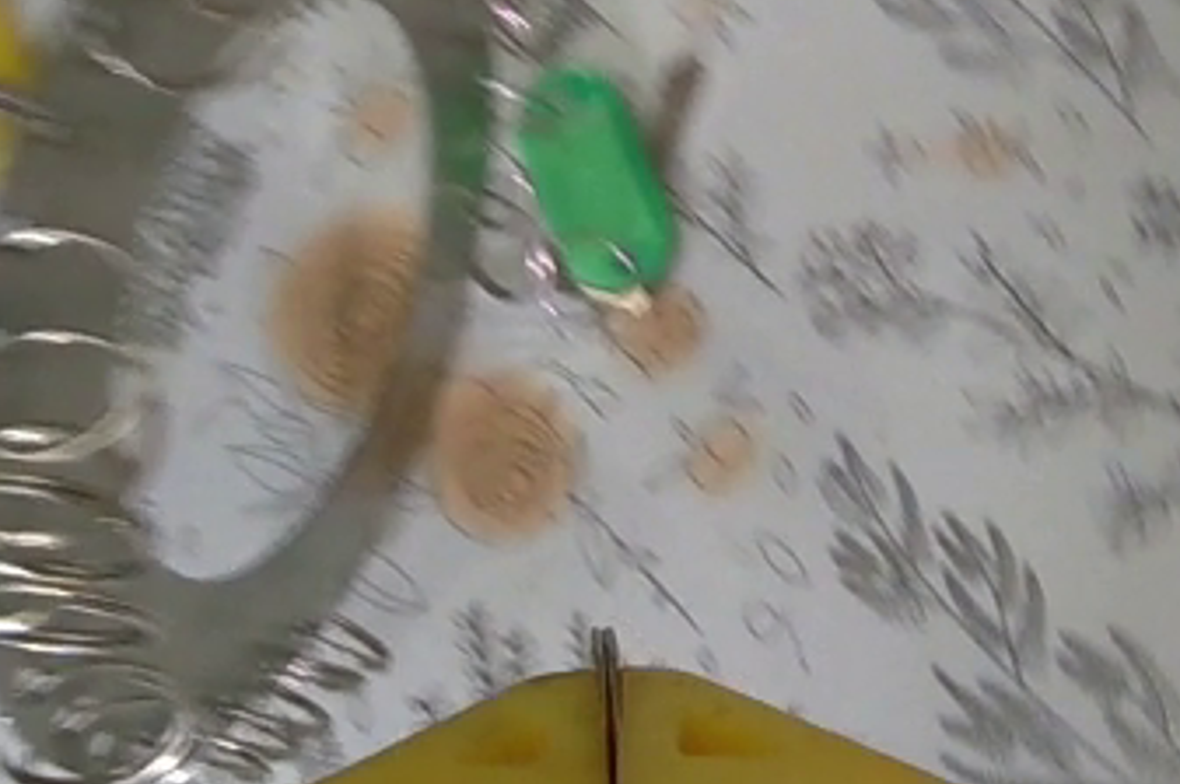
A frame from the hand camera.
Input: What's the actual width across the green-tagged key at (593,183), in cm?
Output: 2.5
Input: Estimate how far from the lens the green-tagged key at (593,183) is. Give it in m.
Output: 0.264
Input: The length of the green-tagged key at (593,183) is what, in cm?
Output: 5.1
